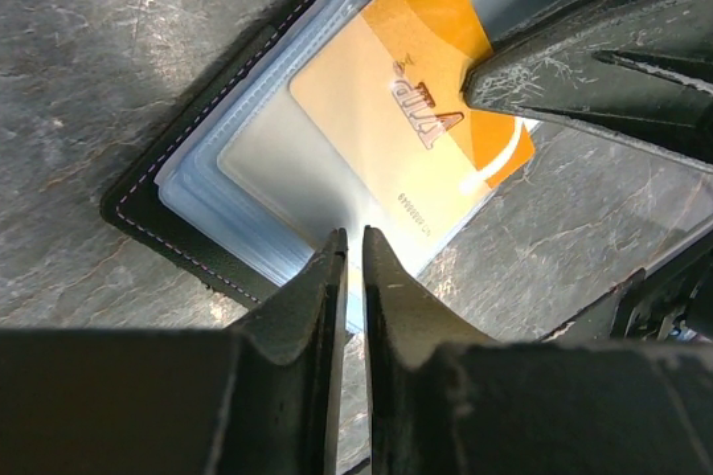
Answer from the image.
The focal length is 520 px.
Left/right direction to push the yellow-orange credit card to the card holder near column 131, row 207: left.
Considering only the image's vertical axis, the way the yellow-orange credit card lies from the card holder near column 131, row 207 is up.
